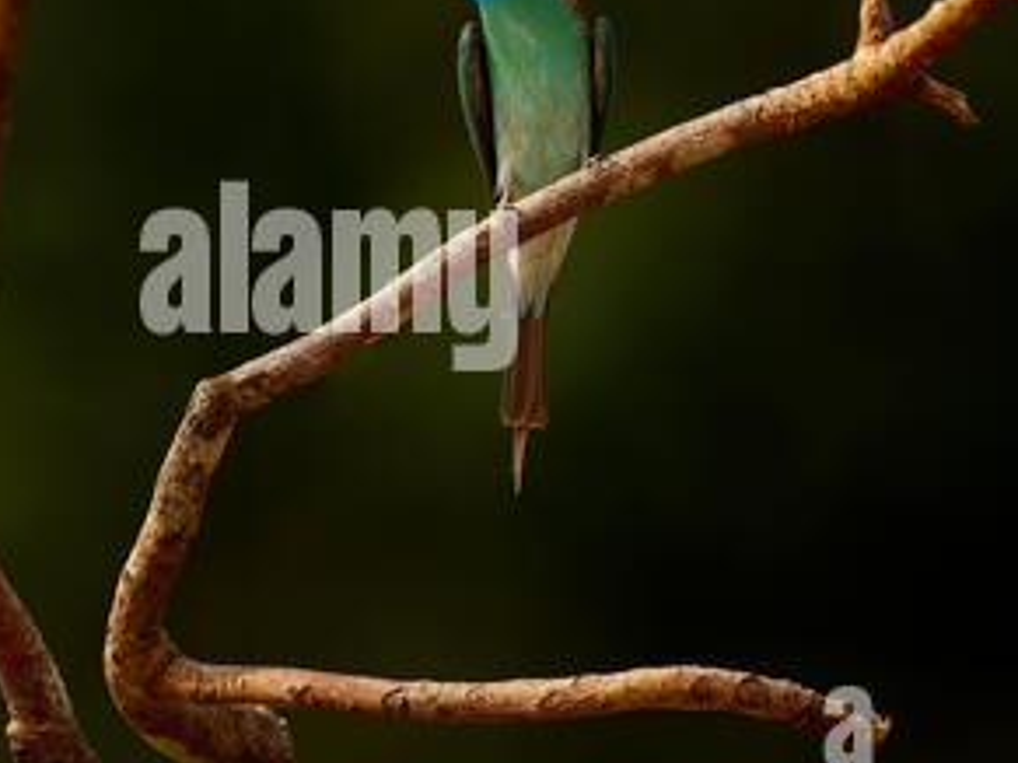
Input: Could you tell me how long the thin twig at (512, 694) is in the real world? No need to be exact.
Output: The longest side of the thin twig at (512, 694) is approximately 23 centimeters.
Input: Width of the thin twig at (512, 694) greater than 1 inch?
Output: Nope.
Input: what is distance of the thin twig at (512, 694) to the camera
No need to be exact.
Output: The distance between the lens and the thin twig at (512, 694) is 116 centimeters.
